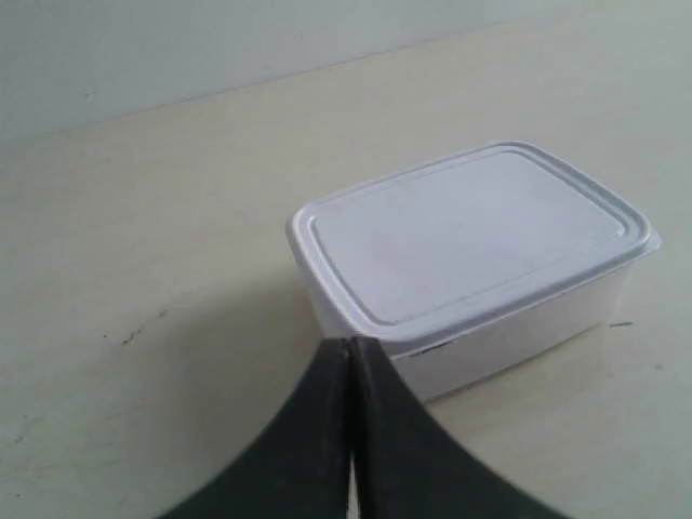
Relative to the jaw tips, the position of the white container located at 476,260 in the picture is higher.
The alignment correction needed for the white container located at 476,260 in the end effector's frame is 2.8 in right and 1.7 in down.
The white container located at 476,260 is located 7.2 in from the end effector's fingertips.
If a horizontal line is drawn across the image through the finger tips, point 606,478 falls below it.
